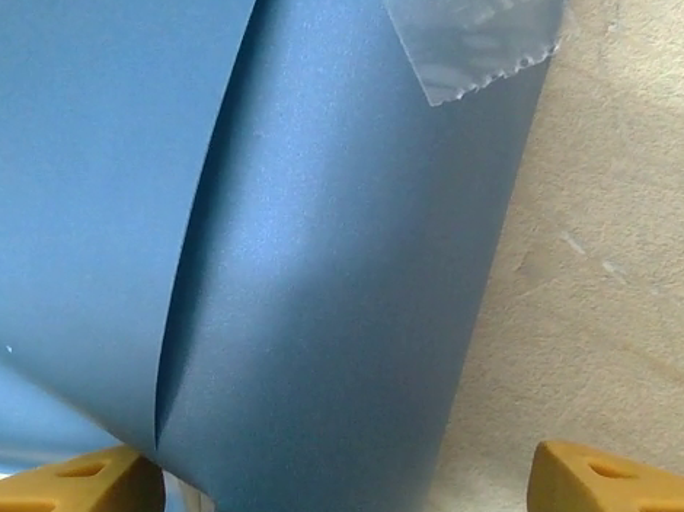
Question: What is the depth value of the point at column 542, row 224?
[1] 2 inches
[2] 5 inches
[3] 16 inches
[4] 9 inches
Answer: [2]

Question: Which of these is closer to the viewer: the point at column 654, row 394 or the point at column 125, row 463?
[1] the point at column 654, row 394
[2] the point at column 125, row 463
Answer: [2]

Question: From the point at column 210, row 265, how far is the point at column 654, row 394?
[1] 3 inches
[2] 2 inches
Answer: [1]

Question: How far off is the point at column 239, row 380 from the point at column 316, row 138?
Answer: 1 inch

